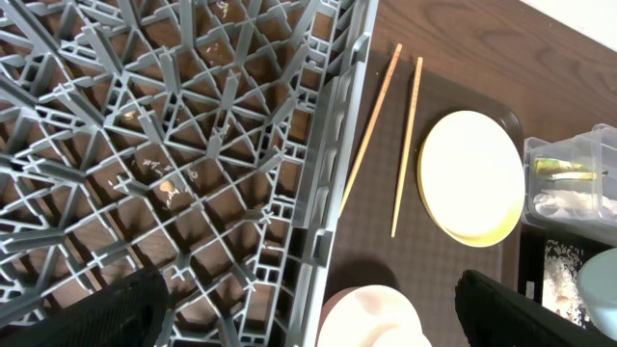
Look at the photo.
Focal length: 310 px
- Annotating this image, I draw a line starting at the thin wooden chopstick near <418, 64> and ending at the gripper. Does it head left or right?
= left
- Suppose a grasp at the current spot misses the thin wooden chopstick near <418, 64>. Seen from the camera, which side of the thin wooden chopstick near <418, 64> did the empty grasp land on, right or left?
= left
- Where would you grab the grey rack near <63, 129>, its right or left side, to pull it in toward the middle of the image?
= right
